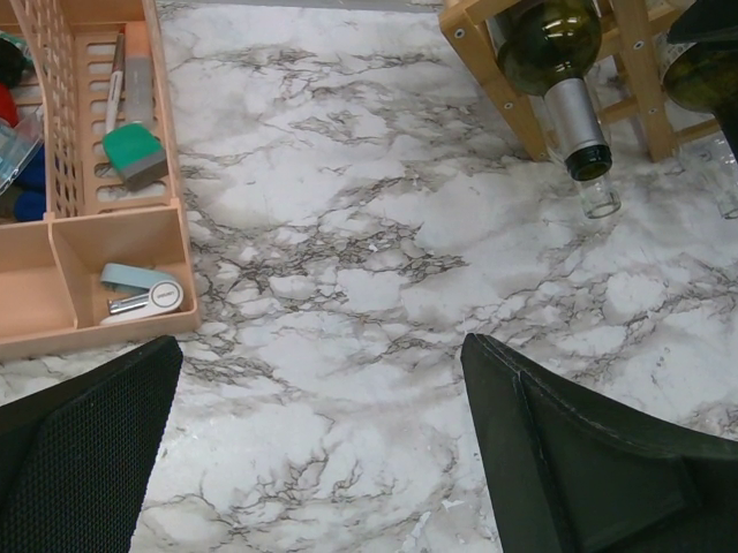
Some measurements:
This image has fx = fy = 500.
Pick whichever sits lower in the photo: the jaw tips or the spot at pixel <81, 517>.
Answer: The spot at pixel <81, 517>
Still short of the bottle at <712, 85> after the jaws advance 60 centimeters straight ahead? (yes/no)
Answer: No
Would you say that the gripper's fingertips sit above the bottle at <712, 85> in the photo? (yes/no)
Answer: No
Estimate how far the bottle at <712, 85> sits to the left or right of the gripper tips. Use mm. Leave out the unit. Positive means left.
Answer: -300
